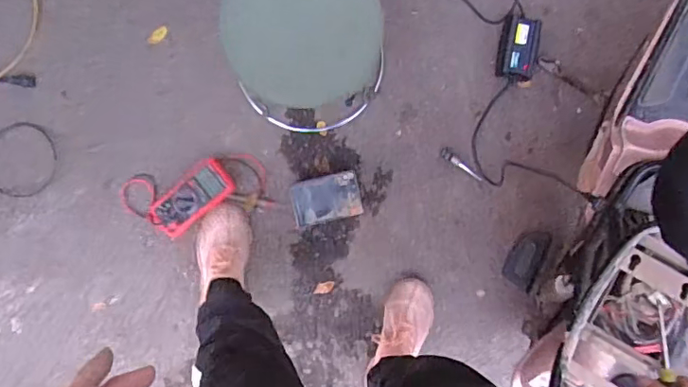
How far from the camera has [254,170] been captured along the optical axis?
1.235m

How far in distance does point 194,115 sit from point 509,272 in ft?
2.553

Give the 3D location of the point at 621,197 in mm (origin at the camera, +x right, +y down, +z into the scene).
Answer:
(499, 7, 922)

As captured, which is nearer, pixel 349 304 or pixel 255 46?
pixel 255 46

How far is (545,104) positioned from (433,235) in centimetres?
41.1

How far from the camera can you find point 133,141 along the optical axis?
1.235 metres

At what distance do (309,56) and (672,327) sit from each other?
2.459 ft

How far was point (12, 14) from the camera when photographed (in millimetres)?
1178

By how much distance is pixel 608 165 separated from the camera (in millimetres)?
999

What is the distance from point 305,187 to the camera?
3.812ft

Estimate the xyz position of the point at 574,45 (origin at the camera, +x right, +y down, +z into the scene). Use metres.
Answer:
(0.547, -0.349, 1.203)

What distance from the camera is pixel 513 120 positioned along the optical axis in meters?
1.243

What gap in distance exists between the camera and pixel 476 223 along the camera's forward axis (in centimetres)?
126.9

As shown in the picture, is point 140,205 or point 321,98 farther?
point 140,205

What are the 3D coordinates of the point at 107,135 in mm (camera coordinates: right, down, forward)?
(-532, -133, 1235)

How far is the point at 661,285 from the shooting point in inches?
32.28

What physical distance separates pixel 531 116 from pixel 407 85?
0.309 m

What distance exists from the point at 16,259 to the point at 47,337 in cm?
18.9

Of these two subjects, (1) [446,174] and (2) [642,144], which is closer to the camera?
(2) [642,144]

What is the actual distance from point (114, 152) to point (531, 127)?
97.3 centimetres

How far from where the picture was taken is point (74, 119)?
4.008ft
